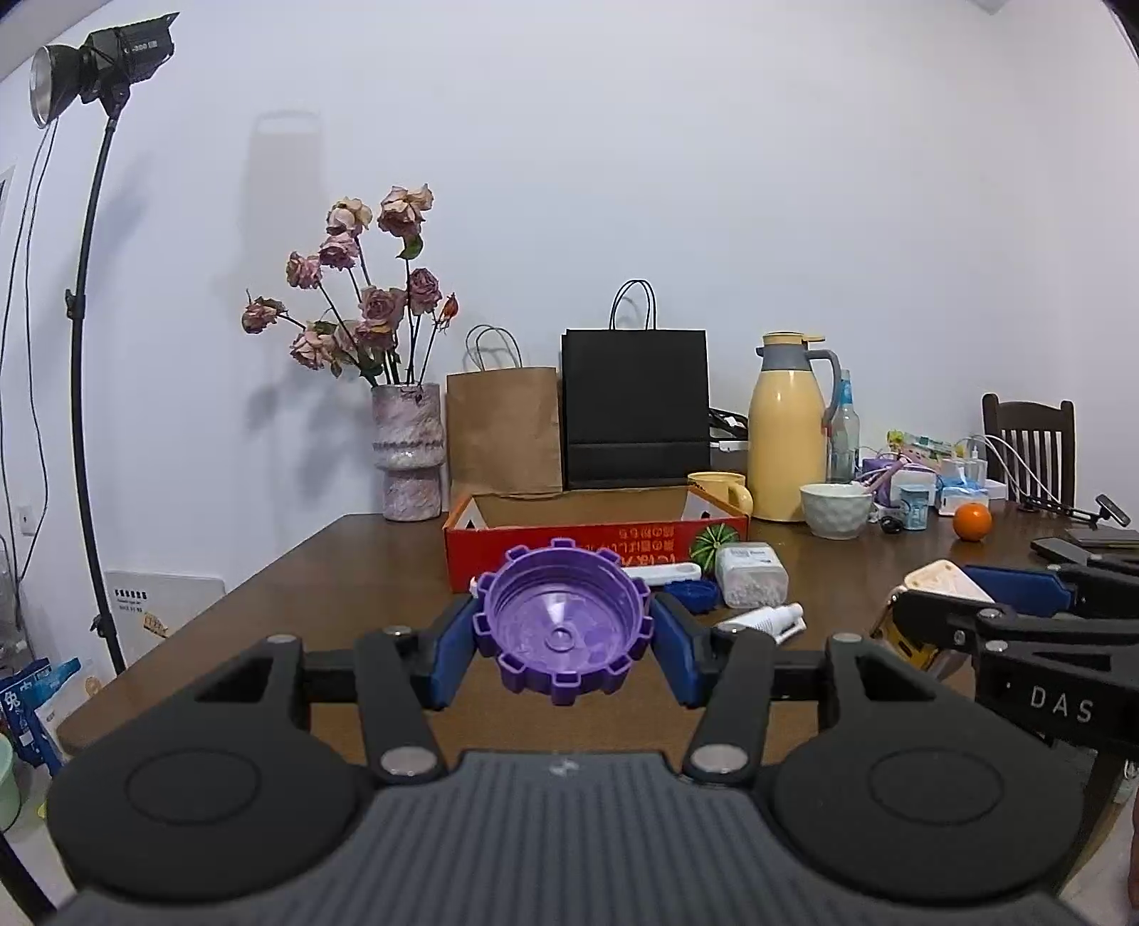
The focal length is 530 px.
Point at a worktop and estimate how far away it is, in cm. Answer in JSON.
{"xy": [342, 570], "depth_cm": 62.4}
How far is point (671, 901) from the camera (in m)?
0.037
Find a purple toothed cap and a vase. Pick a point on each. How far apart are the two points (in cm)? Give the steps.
Purple toothed cap: pixel (563, 627), depth: about 15.1 cm
Vase: pixel (408, 460), depth: about 87.6 cm
Gap across the image: about 27.7 cm
Depth gap = 87.6 - 15.1 = 72.5 cm
Straight-line distance = sqrt(gap across the image^2 + depth gap^2) = sqrt(27.7^2 + 72.5^2) = 77.6 cm
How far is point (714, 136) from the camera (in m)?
0.950
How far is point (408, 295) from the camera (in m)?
0.785
